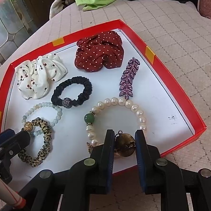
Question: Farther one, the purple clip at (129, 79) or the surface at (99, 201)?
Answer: the purple clip at (129, 79)

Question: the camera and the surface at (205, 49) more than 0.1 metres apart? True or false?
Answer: true

